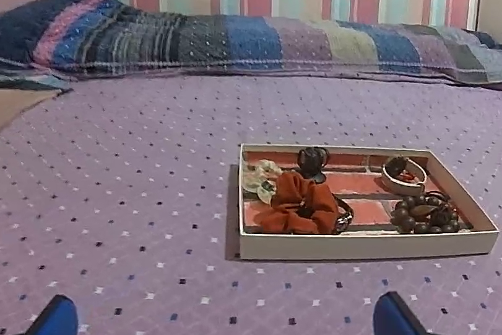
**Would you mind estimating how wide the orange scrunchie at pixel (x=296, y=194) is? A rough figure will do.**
8 cm

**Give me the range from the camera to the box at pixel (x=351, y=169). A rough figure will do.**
61 cm

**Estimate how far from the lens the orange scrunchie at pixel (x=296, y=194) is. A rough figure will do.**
45 cm

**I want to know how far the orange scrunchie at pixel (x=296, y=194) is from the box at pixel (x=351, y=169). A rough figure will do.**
21 cm

